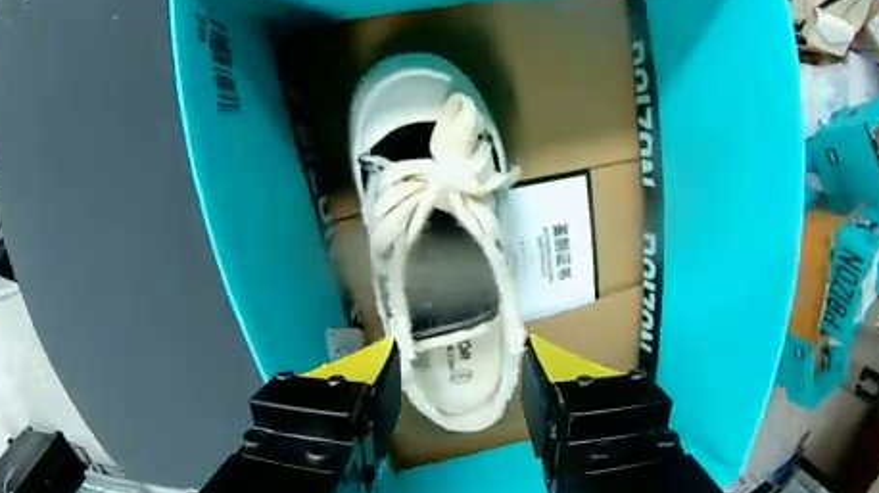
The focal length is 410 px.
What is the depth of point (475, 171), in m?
0.20
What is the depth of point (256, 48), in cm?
18.9
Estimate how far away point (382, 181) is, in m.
0.21
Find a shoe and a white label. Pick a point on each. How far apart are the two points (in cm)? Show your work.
Shoe: pixel (430, 169), depth ≈ 21.3 cm
White label: pixel (549, 236), depth ≈ 31.2 cm
Gap in the image plane ≈ 9.7 cm
Depth gap = 31.2 - 21.3 = 9.9 cm
Straight-line distance = √(gap in the image plane² + depth gap²) = √(9.7² + 9.9²) = 13.9 cm
